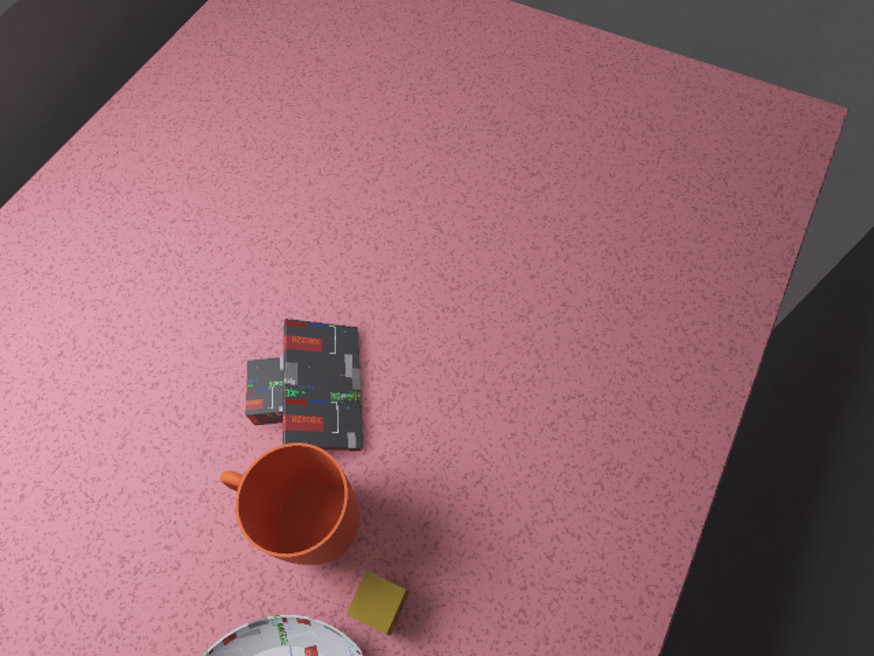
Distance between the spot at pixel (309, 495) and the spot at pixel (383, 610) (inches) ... 5.0
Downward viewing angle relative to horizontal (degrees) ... 64
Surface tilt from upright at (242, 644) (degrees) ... 49
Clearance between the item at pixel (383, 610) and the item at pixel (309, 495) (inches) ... 1.0
